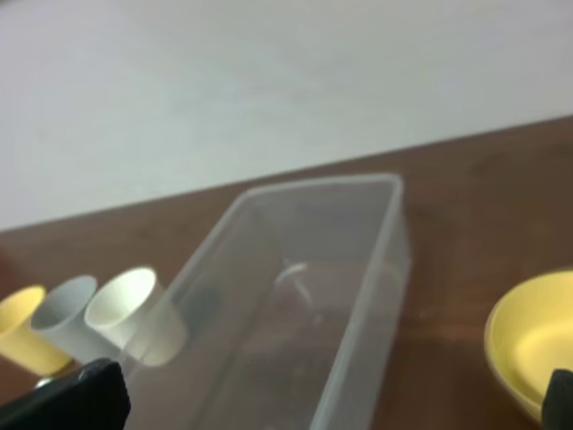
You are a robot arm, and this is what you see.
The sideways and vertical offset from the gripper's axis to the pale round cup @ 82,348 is 25 centimetres left and 21 centimetres down.
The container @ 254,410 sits 31 centimetres from the gripper's fingertips.
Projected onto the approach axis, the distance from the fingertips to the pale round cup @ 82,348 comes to 29 centimetres.
